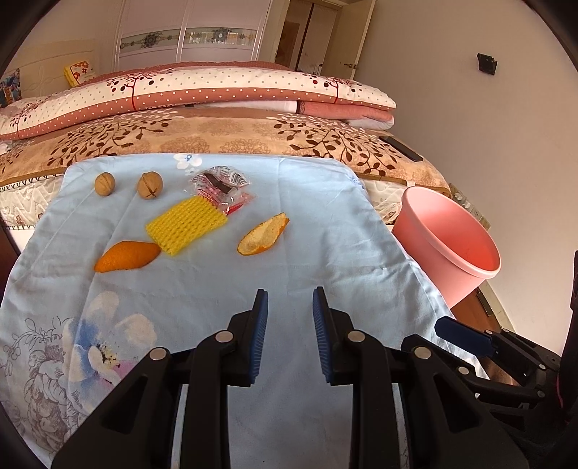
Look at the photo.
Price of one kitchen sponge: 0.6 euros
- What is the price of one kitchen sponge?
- 0.6 euros
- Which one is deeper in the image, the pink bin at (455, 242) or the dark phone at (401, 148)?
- the dark phone
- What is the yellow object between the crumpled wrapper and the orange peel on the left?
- A yellow sponge.
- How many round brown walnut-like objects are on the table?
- There are two of them.
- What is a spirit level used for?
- It is used to check whether a surface is perfectly horizontal or vertical.
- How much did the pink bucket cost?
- Can't tell from the photo.
